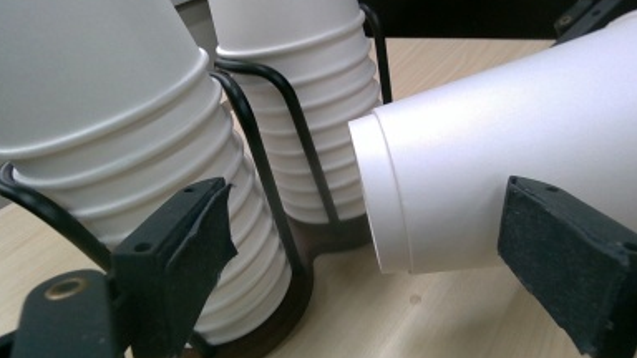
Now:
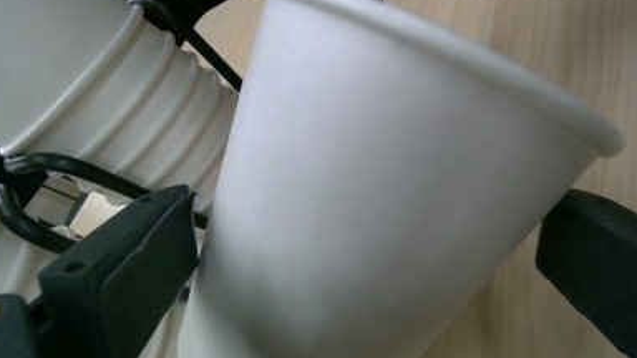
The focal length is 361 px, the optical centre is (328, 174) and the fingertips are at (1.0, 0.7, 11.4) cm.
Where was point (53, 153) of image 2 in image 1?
[275, 69]
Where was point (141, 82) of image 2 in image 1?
[344, 61]
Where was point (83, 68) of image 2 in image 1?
[322, 32]
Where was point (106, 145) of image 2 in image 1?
[307, 85]
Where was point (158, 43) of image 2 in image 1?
[361, 45]
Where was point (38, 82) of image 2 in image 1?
[299, 22]
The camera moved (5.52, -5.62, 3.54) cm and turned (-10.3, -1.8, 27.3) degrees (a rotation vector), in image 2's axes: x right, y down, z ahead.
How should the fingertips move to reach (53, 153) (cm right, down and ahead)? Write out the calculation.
Match in image 1: (275, 69)
Lens distortion: small
Without the rotation = (275, 69) rotated by (10.3, 1.8, -27.3) degrees = (223, 34)
Shift in x = 223 - 53 = 170 px
Pixels from centre = 223 - 328 = -105 px
Depth = (focal length · move right - pixels from centre · move ahead) / shift = (361 · 5.52 - (-105) · 3.54) / 170 = (1992.72 - (-371.7)) / 170 = 2364.42 / 170 = 13.9 cm
Right of the camera = (x - centre x) · depth / focal length = (53 - 328) · 13.9 / 361 = -10.6 cm
Down from the camera = (y - centre y) · depth / focal length = (153 - 174) · 13.9 / 361 = -0.8 cm
From the fingertips = (right, down, depth) - fingertips = (-10.6, -0.8, 13.9) - (1.0, 0.7, 11.4) = (-11.6, -1.5, 2.5) cm
Between the fingers? no
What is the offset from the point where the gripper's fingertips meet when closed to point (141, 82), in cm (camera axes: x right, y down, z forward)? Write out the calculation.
Match in image 1: (344, 61)
Lens distortion: small
Without the rotation = (344, 61) rotated by (10.3, 1.8, -27.3) degrees = (283, -10)
Shift in x = 283 - 141 = 142 px
Pixels from centre = 283 - 328 = -45 px
Depth = (focal length · move right - pixels from centre · move ahead) / shift = (361 · 5.52 - (-45) · 3.54) / 142 = (1992.72 - (-159.3)) / 142 = 2152.02 / 142 = 15.2 cm
Right of the camera = (x - centre x) · depth / focal length = (141 - 328) · 15.2 / 361 = -7.9 cm
Down from the camera = (y - centre y) · depth / focal length = (82 - 174) · 15.2 / 361 = -3.9 cm
From the fingertips = (right, down, depth) - fingertips = (-7.9, -3.9, 15.2) - (1.0, 0.7, 11.4) = (-8.9, -4.6, 3.8) cm
Between the fingers? no
